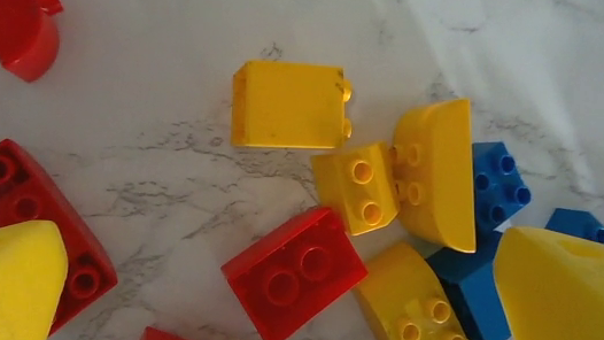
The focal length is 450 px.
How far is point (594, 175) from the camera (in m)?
0.242
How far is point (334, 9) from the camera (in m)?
0.212
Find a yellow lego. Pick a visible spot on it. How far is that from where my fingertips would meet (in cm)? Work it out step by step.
Where the fingertips would meet: at (279, 247), depth: about 9.5 cm
Yellow lego: at (288, 103), depth: about 16.7 cm
Forward = object depth - fingertip depth = 16.7 - 9.5 = 7.2 cm
Right of the fingertips: about 0.4 cm
Down from the fingertips: about -3.1 cm
Straight-line distance = sqrt(forward^2 + right^2 + down^2) = sqrt(7.2^2 + 0.4^2 + (-3.1)^2) = 7.8 cm
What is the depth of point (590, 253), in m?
0.078
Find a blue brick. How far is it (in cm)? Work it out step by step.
Pixel: (502, 194)
Opposite edges: (500, 143), (503, 221)
Apparent size = sqrt((503 - 500)^2 + (221 - 143)^2) = 78 px
Physical size: about 3.5 cm
Depth = focal length * physical size / apparent size = 450 * 3.5 / 78 = 20.2 cm
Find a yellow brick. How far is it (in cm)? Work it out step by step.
Pixel: (354, 183)
Opposite edges: (348, 151), (365, 231)
Apparent size = sqrt((365 - 348)^2 + (231 - 151)^2) = 82 px
Physical size: about 3.1 cm
Depth = focal length * physical size / apparent size = 450 * 3.1 / 82 = 17.0 cm
